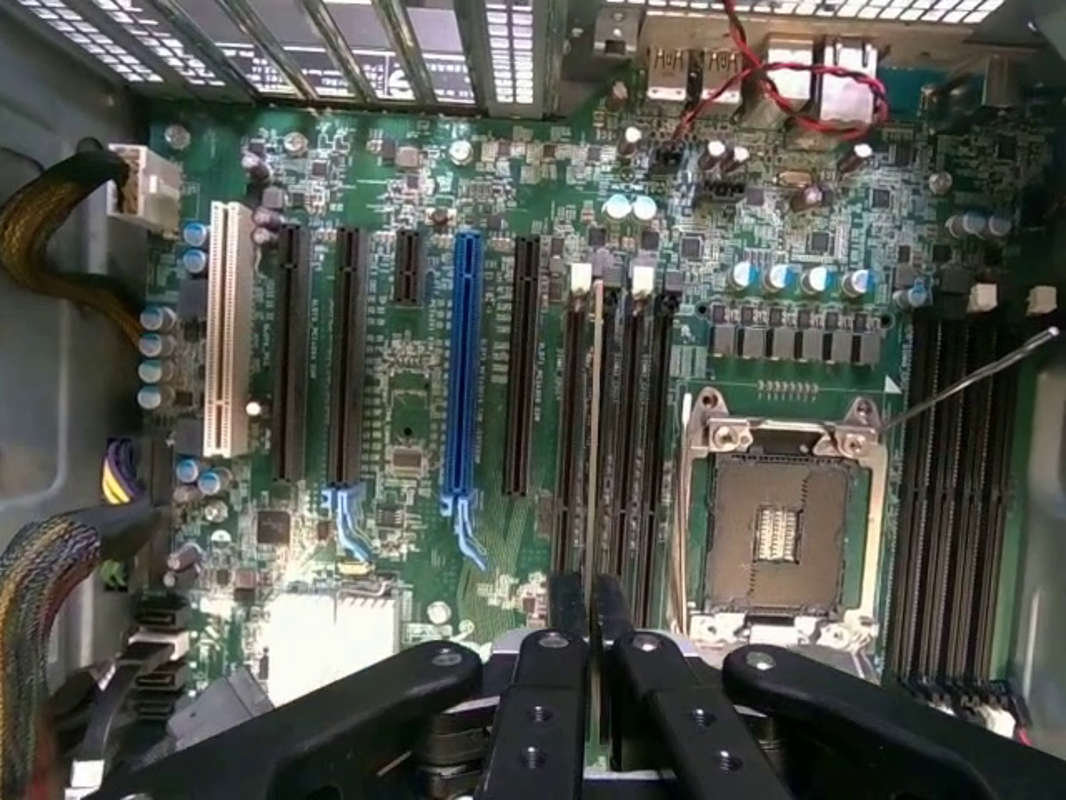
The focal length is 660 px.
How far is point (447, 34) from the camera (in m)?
0.177
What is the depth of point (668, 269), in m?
0.230
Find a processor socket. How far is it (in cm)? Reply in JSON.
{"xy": [778, 525], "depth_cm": 23.5}
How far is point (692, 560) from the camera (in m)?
0.236
